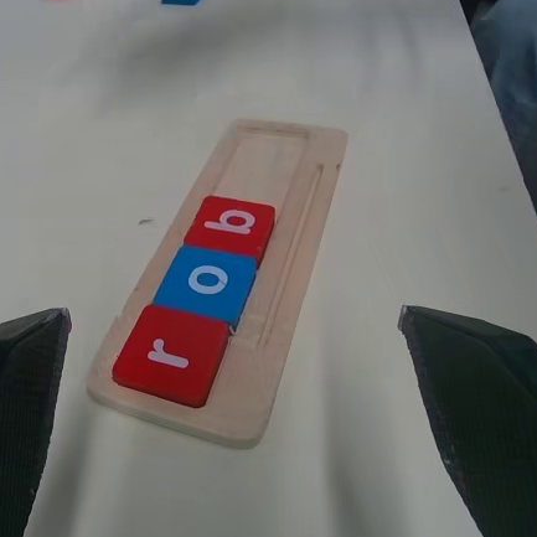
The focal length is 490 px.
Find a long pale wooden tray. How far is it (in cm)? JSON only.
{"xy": [280, 165], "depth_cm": 22.9}
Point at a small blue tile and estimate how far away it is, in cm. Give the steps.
Pixel: (206, 283)
Opposite edges: (169, 270), (247, 294)
Apparent size = sqrt((247 - 169)^2 + (294 - 270)^2) = 82 px
Actual size: about 2.9 cm
Depth = focal length * actual size / apparent size = 490 * 2.9 / 82 = 17.3 cm
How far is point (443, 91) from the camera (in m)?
0.265
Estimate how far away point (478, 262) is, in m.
0.184
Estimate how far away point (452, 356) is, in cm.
8.5
